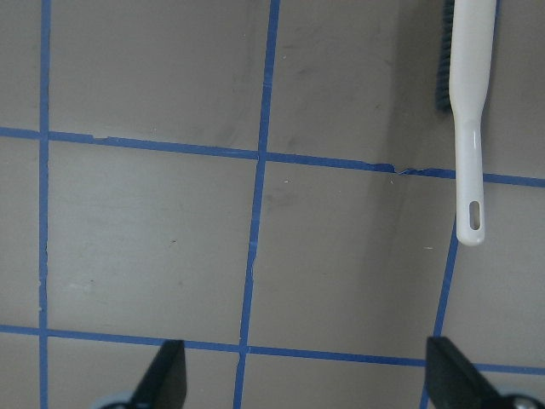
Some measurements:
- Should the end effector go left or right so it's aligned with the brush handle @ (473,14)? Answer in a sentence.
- Relative to the end effector, the brush handle @ (473,14) falls on the right.
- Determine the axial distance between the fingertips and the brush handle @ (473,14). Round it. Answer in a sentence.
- The remaining forward travel before the fingers are even with the brush handle @ (473,14) is 23 centimetres.
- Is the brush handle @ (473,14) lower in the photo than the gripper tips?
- No.
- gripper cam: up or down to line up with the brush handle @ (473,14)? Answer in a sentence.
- To face the brush handle @ (473,14) head-on, the arm should shift in its camera frame up.
